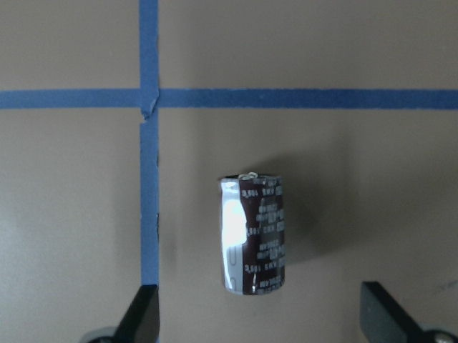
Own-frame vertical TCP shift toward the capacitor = up
